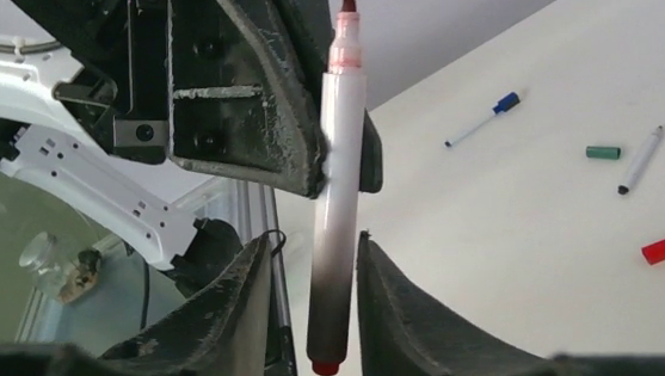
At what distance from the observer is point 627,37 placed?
0.614 meters

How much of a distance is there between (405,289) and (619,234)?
447 mm

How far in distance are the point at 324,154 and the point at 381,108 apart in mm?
686

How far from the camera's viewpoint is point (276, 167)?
13.1 cm

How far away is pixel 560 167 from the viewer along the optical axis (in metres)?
0.552

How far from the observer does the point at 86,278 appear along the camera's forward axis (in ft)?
2.929

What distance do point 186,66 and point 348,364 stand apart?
1.458ft

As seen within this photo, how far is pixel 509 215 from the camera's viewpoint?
550 mm

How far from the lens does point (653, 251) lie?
44.3 cm

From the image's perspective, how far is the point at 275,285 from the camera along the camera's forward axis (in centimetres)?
67.0

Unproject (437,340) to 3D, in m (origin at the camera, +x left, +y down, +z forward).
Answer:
(-0.016, 0.023, 0.079)

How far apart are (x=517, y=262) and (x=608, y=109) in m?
0.205

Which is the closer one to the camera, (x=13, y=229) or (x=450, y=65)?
(x=450, y=65)

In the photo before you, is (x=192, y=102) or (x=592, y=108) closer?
(x=192, y=102)

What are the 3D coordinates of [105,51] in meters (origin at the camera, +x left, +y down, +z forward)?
(0.111, -0.067, 0.248)

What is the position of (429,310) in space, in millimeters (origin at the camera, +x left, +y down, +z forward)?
(-17, 22, 93)

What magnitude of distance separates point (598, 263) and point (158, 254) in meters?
0.428

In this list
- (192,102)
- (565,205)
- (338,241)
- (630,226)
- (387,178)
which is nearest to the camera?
(338,241)

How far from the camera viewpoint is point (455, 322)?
8.7cm

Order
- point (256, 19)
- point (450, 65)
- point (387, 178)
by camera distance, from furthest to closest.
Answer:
point (450, 65) → point (387, 178) → point (256, 19)

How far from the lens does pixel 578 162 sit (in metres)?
0.545

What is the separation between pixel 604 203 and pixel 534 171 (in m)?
0.085

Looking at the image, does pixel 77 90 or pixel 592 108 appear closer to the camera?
pixel 77 90
